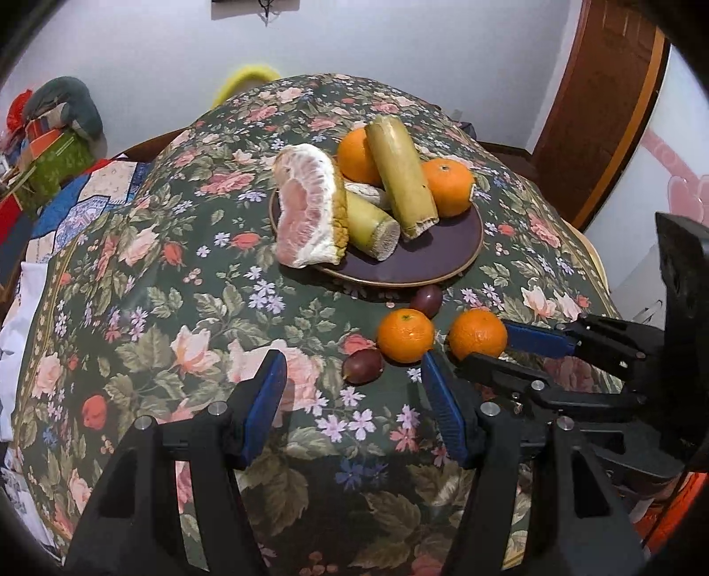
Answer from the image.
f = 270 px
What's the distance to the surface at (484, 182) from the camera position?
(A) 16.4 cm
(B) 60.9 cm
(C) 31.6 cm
C
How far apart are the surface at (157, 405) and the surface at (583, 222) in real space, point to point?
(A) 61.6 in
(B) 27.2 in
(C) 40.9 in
A
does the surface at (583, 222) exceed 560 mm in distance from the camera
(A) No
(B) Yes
B
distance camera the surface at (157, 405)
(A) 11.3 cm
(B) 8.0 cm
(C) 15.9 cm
A
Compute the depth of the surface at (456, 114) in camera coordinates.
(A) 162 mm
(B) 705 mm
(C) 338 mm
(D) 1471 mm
D
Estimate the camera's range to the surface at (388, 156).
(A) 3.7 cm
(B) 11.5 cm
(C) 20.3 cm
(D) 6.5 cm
C
